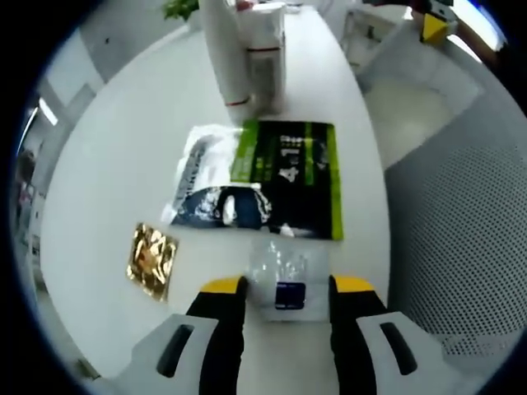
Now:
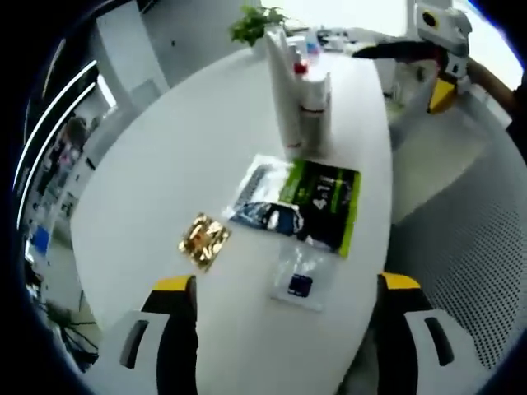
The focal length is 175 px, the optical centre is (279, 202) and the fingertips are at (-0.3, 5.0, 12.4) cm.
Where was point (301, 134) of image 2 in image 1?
[249, 86]
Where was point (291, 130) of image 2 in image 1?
[234, 81]
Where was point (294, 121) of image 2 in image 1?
[238, 69]
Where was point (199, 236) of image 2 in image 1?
[143, 255]
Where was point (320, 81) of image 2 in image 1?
[271, 12]
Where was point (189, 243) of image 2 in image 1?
[136, 267]
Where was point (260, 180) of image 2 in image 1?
[201, 158]
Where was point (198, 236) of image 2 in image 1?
[142, 255]
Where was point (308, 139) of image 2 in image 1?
[259, 91]
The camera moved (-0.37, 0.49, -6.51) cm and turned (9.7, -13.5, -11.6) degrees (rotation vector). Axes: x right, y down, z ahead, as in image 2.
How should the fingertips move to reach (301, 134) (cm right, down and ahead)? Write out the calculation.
Match in image 1: (249, 86)
Lens distortion: too large to triangulate
Depth: about 21.3 cm
Right of the camera: about 2.8 cm
Down from the camera: about -8.8 cm
From the fingertips = (right, down, depth) - fingertips = (2.8, -8.8, 21.3) - (-0.3, 5.0, 12.4) = (3.1, -13.8, 8.9) cm
Between the fingers? no
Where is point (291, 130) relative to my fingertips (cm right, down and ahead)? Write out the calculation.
Match in image 1: (234, 81)
Lens distortion: too large to triangulate
Depth: about 20.2 cm
Right of the camera: about 1.4 cm
Down from the camera: about -8.9 cm
From the fingertips = (right, down, depth) - fingertips = (1.4, -8.9, 20.2) - (-0.3, 5.0, 12.4) = (1.7, -13.9, 7.8) cm
Between the fingers? no
